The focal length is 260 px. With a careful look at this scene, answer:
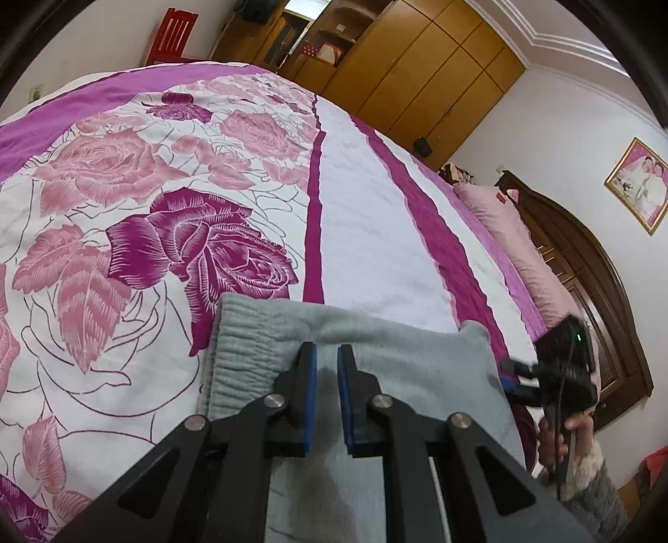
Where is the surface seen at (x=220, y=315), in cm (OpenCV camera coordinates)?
(-5.1, 1.5, 11.9)

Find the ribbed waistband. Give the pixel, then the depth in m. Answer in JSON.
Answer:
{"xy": [237, 355], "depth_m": 0.107}

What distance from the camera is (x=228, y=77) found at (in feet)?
1.538

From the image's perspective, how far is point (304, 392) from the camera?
8.7cm

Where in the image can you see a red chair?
(173,35)

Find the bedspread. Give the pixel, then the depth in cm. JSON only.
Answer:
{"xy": [125, 208], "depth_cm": 12.7}

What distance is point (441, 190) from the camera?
1.081 metres

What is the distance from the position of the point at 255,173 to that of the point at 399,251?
19.6 centimetres

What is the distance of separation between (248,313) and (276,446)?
7.7 centimetres

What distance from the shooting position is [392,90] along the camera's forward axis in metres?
2.008

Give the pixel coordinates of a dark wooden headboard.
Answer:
[585,259]

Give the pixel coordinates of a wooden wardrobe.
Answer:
[417,62]

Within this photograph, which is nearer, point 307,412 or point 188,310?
point 307,412

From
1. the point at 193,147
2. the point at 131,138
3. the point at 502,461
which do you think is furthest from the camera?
the point at 193,147

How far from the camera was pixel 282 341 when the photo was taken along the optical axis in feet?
0.434

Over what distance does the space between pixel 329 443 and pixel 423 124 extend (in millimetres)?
3074

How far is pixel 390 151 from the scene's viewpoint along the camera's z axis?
2.972 ft

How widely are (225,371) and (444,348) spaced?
204mm

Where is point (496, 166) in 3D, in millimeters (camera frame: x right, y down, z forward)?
(1713, -1177, 1906)

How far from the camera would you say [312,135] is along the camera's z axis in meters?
0.420

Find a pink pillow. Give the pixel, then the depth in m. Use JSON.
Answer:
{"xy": [513, 242], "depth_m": 1.088}

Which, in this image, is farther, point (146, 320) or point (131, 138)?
point (131, 138)

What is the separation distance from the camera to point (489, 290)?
1.617 feet
